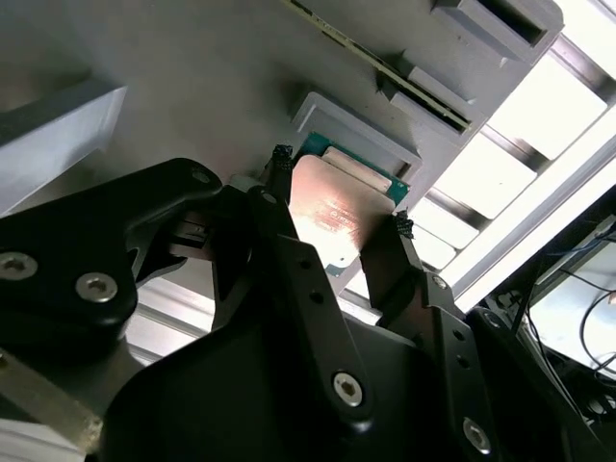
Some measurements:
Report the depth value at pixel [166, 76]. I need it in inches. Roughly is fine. That's 6in.
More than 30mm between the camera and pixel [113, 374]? yes
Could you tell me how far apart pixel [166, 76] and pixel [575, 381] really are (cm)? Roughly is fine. Looks like 185cm.
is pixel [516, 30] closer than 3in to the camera no
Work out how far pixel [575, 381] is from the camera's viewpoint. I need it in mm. Somewhere near 1479mm.
